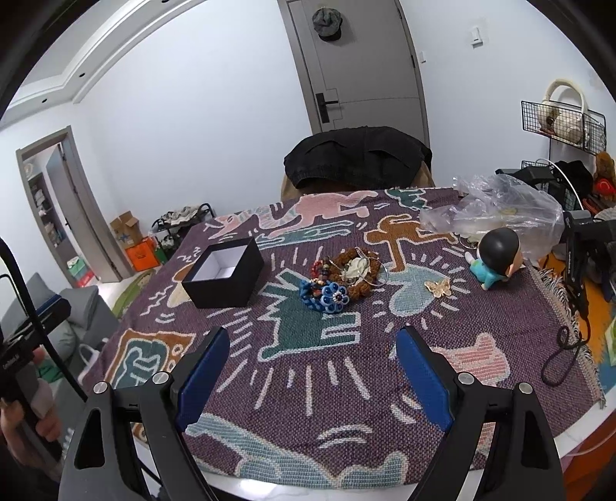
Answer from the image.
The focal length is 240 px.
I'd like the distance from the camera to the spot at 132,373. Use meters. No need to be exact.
The depth is 0.28 meters.
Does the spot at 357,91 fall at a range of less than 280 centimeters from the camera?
yes
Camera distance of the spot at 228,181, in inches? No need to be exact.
About 73 inches from the camera.
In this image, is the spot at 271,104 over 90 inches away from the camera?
no
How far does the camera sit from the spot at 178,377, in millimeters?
I'd estimate 69 millimeters.
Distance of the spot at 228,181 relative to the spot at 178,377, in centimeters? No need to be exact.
About 204 centimeters, straight-line.
